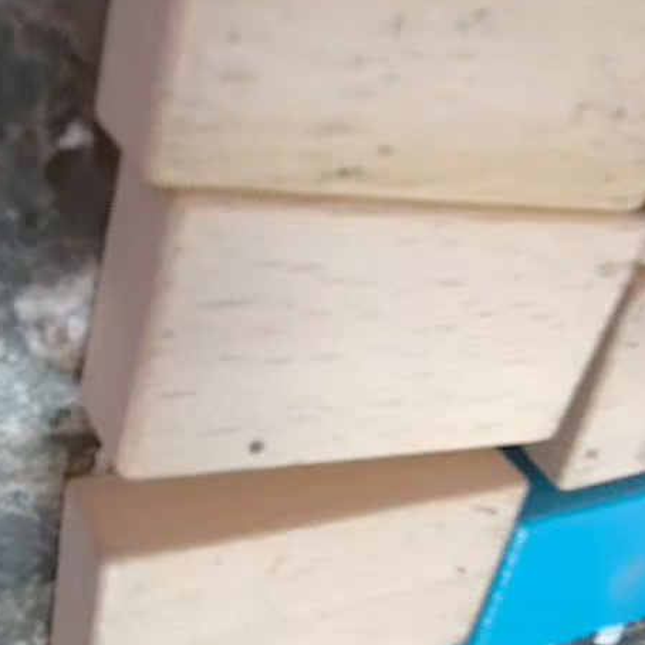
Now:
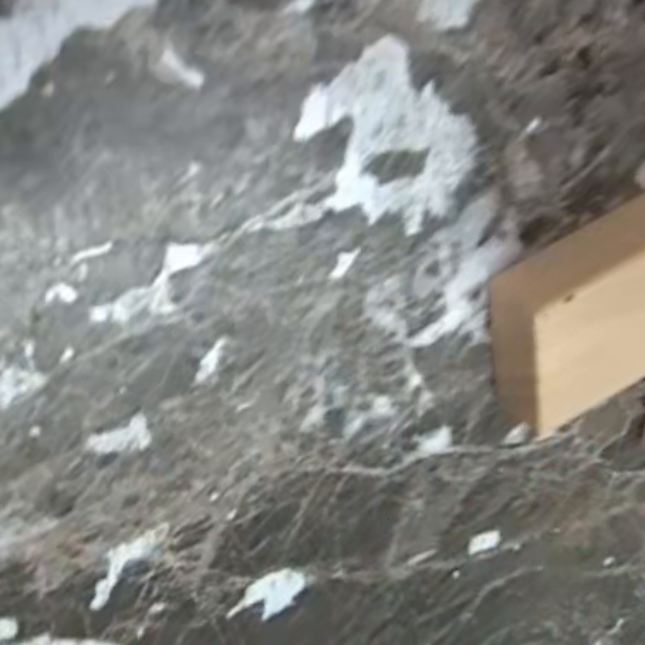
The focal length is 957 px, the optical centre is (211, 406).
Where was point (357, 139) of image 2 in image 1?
out of view
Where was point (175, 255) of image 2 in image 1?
out of view
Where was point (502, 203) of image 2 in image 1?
out of view
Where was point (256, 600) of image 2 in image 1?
out of view
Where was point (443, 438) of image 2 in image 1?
out of view
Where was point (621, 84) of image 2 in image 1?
out of view
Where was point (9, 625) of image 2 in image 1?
out of view
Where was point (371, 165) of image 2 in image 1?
out of view
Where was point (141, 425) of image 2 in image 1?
out of view
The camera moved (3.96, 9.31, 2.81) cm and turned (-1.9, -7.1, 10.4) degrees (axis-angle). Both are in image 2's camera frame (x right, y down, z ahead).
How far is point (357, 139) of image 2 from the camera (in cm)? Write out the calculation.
In image 1: out of view, so can't triangulate
Estimated depth ≈ 15.1 cm
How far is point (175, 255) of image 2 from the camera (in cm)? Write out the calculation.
In image 1: out of view, so can't triangulate
Estimated depth ≈ 14.8 cm
